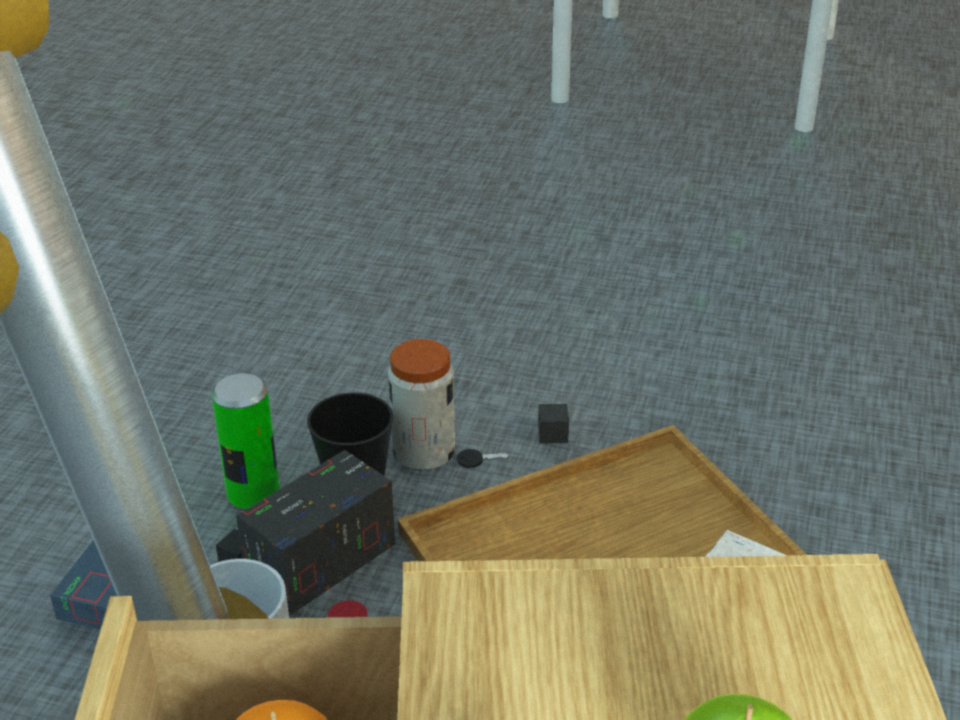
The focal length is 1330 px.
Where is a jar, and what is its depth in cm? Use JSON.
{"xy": [422, 404], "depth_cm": 130.9}
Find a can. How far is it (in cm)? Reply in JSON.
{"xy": [245, 439], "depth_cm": 126.0}
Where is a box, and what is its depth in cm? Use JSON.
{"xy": [320, 527], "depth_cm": 117.8}
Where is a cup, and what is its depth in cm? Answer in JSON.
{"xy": [352, 427], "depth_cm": 135.8}
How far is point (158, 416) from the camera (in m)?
1.441
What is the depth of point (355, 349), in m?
1.543
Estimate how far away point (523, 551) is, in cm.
126.1
